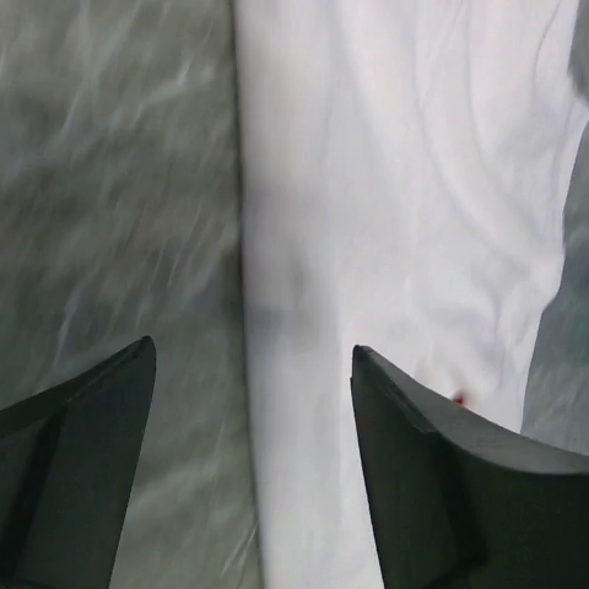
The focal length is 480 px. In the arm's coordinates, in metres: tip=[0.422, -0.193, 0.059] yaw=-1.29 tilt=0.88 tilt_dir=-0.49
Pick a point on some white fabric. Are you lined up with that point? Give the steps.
White fabric: pixel (412, 128)
Where the gripper would land, going straight down: (183, 318)
Offset right in the picture ≈ 0.116 m
Offset up in the picture ≈ 0.072 m
Picture right, in the arm's axes = (cos(yaw), sin(yaw)) = (cos(-1.29), sin(-1.29)) = (0.277, -0.961)
Picture up, in the arm's axes = (-sin(yaw), cos(yaw)) = (0.961, 0.277)
Move = offset right · picture right + offset up · picture up = 0.116 · (0.277, -0.961) + 0.072 · (0.961, 0.277) = (0.101, -0.092) m
Goal = tip + move = (0.422, -0.193) + (0.101, -0.092) = (0.523, -0.285) m
Length of the move = √(0.101² + (-0.092)²) = 0.137 m
Lined up (within 0.02 m)? 0.137 ≥ 0.02, so no
